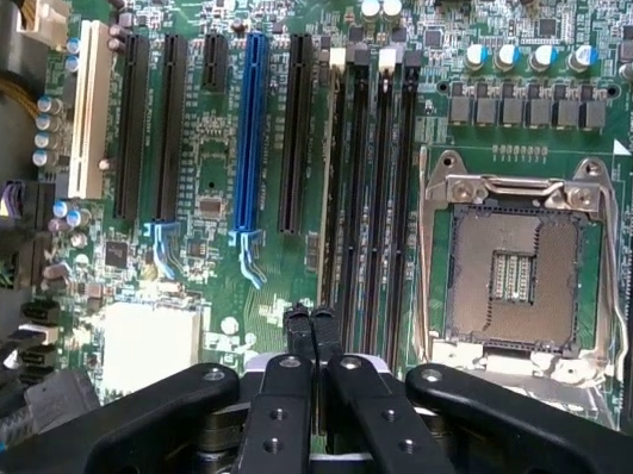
Confirm or deny: the empty processor socket @ [514, 266] is wider than 24 millimeters. Answer in JSON.
=> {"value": true}
Checking: how far is the ram @ [333, 188] from my camera right now? I need it in mm. A rough figure will do. Answer in JSON.
=> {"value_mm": 210}
Camera-to-motherboard @ [215, 139] range? I need it in mm. A rough figure will do. Answer in JSON.
=> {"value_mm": 226}
How far does the empty processor socket @ [514, 266] lie from the point of view of this shot? I need it in mm. A rough figure will do. Answer in JSON.
=> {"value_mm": 195}
